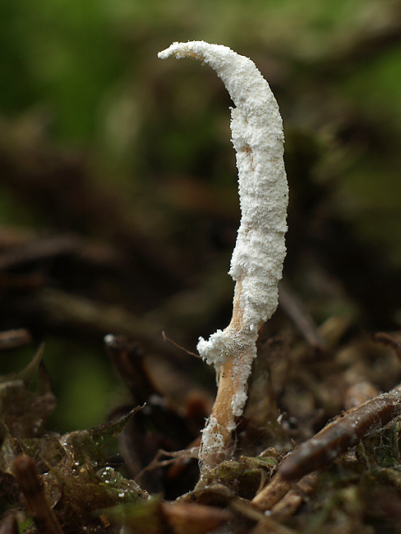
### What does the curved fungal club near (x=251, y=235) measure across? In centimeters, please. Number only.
0.3

